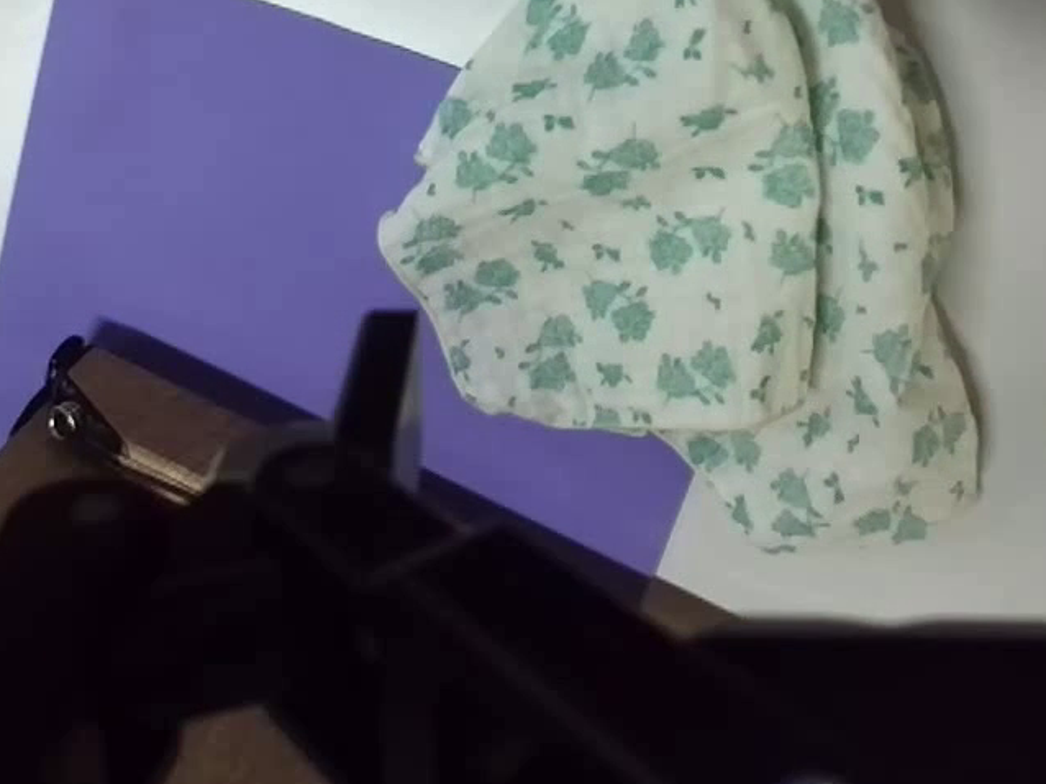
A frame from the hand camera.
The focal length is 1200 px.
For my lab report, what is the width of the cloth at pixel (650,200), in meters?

about 0.208 meters

